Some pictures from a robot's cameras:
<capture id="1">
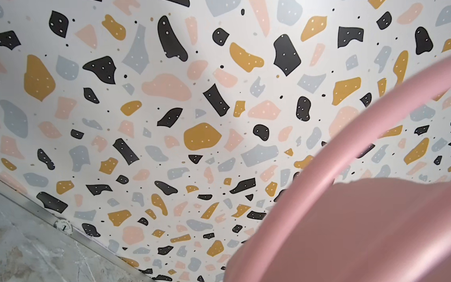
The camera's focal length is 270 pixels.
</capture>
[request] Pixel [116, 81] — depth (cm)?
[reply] 40.6
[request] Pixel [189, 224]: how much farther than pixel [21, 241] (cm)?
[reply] 17.4
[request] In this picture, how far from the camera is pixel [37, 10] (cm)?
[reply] 34.6
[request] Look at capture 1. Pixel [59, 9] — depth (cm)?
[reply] 34.9
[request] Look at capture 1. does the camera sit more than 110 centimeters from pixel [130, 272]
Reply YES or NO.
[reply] NO
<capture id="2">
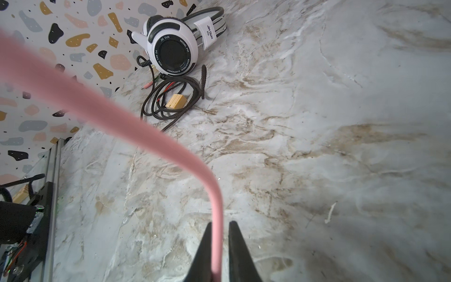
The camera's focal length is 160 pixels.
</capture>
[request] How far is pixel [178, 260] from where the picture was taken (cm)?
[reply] 16.4
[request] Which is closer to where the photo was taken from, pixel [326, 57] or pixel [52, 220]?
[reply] pixel [326, 57]
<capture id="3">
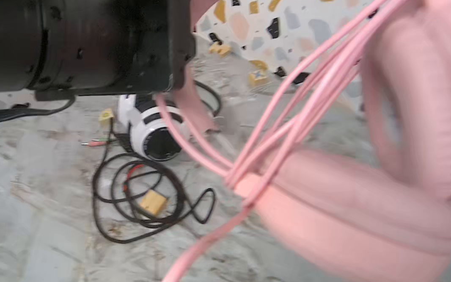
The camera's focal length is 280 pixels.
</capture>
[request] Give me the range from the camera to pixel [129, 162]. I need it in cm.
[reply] 47.0
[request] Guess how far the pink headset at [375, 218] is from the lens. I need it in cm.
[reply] 15.7
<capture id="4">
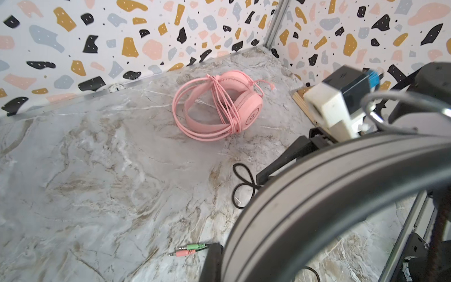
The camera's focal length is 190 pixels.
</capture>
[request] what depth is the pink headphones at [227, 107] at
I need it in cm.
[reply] 47.7
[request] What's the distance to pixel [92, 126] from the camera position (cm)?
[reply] 45.0
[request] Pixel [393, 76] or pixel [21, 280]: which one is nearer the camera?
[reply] pixel [21, 280]
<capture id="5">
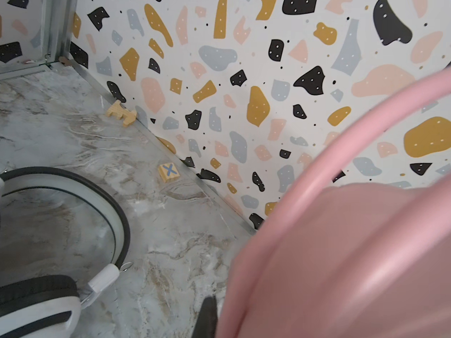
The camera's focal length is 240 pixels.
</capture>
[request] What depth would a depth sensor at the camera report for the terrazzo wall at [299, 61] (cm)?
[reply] 35.5
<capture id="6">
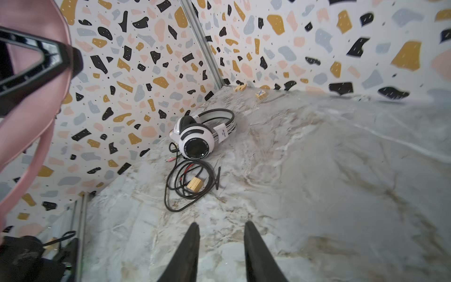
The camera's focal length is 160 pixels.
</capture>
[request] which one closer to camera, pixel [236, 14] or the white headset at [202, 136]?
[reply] white headset at [202, 136]
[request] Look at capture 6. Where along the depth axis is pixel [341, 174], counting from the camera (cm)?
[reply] 27.9
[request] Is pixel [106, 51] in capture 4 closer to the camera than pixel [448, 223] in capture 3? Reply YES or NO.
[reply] NO
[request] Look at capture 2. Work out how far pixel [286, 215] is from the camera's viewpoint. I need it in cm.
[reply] 14.1
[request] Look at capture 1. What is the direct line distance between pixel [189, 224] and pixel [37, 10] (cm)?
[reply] 44.9
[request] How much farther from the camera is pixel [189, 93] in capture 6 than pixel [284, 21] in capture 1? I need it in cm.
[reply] 36.4
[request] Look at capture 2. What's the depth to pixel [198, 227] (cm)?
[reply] 17.1
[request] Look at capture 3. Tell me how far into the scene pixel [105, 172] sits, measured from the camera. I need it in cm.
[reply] 44.9
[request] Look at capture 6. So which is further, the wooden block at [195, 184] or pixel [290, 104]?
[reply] pixel [290, 104]
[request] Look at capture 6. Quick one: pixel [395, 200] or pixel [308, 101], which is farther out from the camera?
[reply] pixel [308, 101]
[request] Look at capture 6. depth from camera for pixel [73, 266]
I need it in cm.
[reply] 37.9
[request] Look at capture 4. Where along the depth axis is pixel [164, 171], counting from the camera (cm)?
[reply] 43.1
